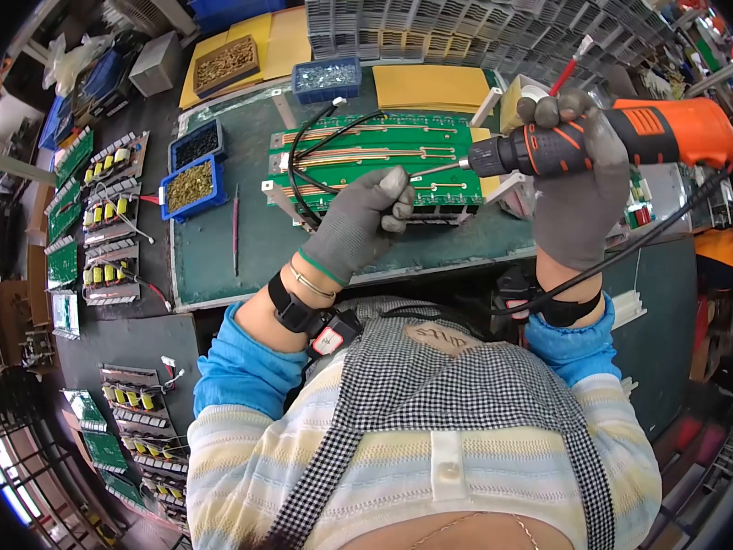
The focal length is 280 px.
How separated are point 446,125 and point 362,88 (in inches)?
12.12

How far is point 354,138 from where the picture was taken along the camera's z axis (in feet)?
1.17

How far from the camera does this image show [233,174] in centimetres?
52.2

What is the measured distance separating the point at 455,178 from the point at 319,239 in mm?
204

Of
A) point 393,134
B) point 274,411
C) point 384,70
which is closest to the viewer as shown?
point 274,411

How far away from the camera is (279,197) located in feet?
1.01

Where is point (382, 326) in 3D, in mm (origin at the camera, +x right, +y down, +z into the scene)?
(18, 57, 307)

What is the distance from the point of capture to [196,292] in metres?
0.51

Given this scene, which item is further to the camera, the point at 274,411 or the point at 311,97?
the point at 311,97

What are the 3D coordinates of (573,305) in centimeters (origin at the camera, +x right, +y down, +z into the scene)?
(19.7, 3.0, 21.5)

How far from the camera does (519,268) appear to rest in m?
0.26

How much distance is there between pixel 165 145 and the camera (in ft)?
1.76

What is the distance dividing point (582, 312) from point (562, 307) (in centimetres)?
2.5

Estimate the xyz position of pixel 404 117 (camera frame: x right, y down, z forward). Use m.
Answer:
(0.053, -0.223, 0.353)

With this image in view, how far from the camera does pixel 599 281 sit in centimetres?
20.1

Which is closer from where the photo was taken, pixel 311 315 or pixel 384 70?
pixel 311 315

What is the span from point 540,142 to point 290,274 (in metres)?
0.26

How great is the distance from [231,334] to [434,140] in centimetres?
36.0

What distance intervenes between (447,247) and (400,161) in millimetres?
220

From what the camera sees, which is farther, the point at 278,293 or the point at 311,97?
the point at 311,97

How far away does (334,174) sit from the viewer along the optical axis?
1.173 ft

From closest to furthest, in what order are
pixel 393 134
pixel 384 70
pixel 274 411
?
pixel 274 411 < pixel 393 134 < pixel 384 70

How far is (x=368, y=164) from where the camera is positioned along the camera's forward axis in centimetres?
35.3
